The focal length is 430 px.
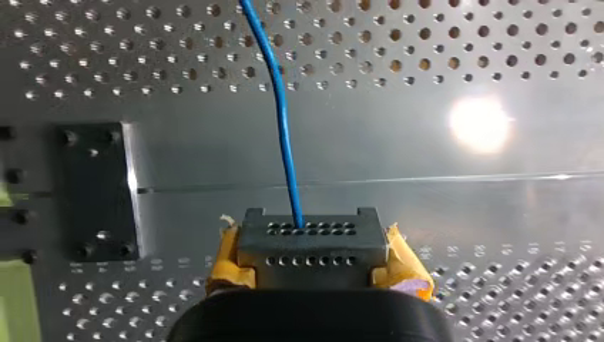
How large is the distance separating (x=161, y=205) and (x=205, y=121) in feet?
0.23

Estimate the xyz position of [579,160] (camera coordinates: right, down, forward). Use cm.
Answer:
(19.7, -1.6, 30.9)

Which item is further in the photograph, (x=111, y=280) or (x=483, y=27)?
(x=111, y=280)

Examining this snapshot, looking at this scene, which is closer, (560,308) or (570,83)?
(570,83)

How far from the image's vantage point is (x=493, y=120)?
0.30 m

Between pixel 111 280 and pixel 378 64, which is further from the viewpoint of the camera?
pixel 111 280

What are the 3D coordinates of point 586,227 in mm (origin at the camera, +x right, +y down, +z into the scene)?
(208, 33, 318)

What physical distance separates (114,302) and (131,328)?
24 mm

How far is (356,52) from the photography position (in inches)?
11.52

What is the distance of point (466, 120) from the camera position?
30.3 centimetres

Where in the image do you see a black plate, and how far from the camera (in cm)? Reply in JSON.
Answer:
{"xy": [96, 193], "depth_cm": 30.4}

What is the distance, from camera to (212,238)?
316 mm

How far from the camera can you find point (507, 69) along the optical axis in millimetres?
296

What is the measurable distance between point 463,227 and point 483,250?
0.078ft

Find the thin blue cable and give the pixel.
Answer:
(279, 107)

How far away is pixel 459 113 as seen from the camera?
11.87 inches

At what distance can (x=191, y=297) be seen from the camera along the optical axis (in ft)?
1.06

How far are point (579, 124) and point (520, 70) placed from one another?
0.06 metres

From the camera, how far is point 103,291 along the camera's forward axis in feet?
1.05
